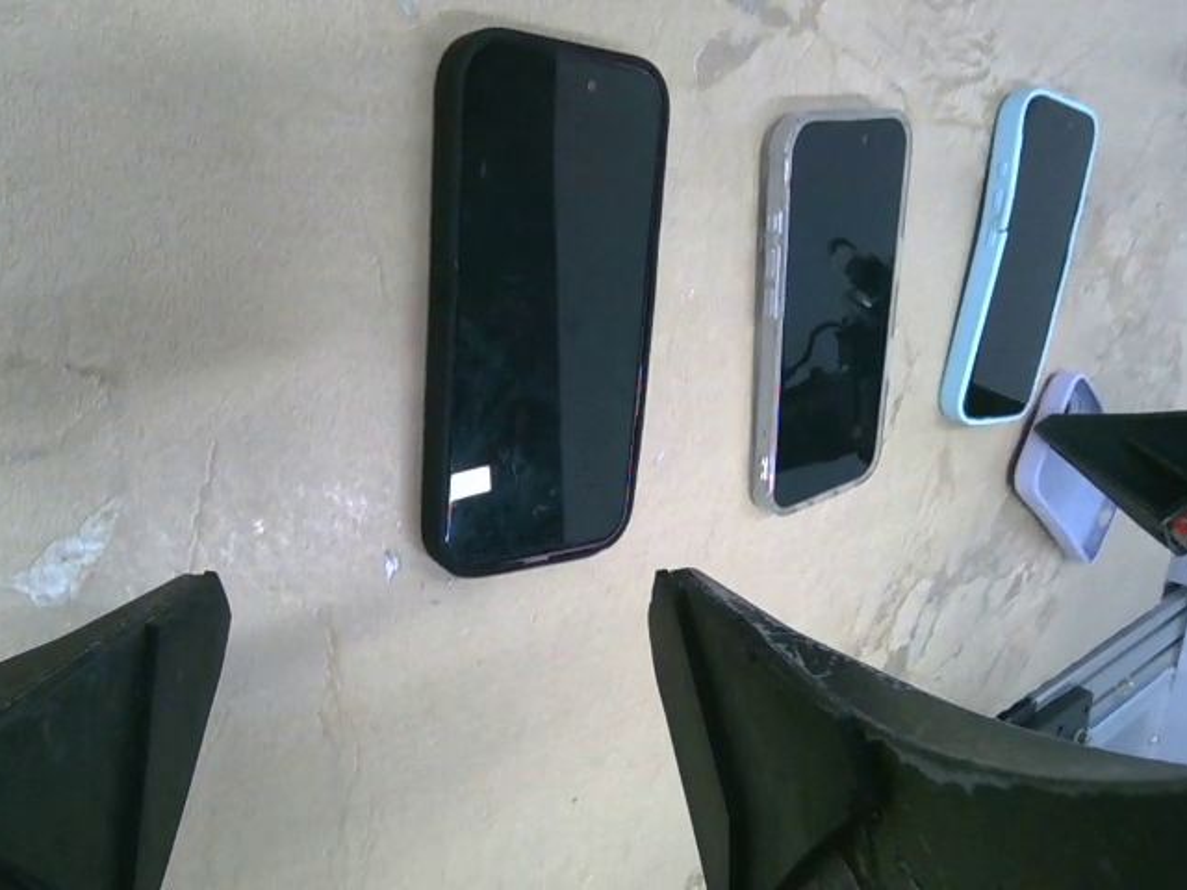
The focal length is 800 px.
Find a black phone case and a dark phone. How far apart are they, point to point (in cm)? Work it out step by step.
Black phone case: at (440, 332), depth ≈ 21.6 cm
Dark phone: at (1058, 128), depth ≈ 36.3 cm
Gap in the image plane ≈ 30.0 cm
Depth gap = 36.3 - 21.6 = 14.7 cm
Total distance = √(gap in the image plane² + depth gap²) = √(30.0² + 14.7²) = 33.4 cm
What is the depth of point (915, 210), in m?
0.34
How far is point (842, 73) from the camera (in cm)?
29.2
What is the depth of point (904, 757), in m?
0.07
